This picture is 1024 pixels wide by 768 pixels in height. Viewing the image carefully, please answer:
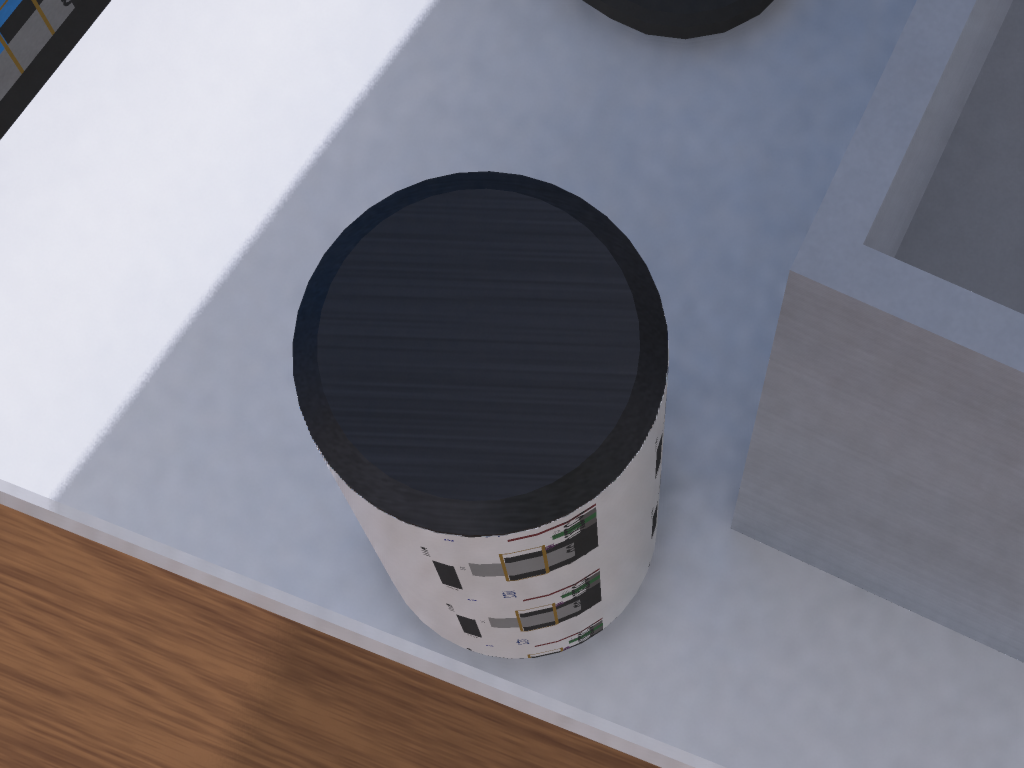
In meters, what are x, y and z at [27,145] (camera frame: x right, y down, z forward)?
(-0.098, -0.048, 0.486)

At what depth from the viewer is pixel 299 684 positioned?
4.070 feet

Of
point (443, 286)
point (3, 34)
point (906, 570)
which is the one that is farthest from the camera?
point (906, 570)

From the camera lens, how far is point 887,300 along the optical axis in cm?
29.4

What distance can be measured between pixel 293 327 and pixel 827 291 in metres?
0.20

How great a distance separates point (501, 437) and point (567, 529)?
2.0 centimetres

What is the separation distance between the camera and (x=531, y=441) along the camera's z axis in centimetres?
32.9

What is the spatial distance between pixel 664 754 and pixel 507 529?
13.6 centimetres

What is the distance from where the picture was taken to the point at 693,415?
1.529 ft

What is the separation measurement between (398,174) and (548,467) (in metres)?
0.17

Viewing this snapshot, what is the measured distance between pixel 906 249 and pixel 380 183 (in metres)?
0.10

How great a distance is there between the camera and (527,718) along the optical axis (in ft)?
4.04

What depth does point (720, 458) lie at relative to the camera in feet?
1.52

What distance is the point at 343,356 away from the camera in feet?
1.09

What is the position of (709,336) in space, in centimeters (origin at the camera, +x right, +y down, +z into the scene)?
(3.9, -0.9, 47.0)

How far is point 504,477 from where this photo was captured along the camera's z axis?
1.075 feet

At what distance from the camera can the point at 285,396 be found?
0.47 metres

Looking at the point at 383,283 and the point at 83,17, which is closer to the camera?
the point at 383,283

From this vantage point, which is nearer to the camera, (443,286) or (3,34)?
(443,286)

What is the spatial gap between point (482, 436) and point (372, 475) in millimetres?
16

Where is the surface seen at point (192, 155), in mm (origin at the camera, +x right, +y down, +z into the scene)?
(-65, -46, 484)

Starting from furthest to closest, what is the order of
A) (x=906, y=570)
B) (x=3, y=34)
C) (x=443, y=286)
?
1. (x=906, y=570)
2. (x=3, y=34)
3. (x=443, y=286)

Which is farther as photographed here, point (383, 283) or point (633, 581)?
point (633, 581)
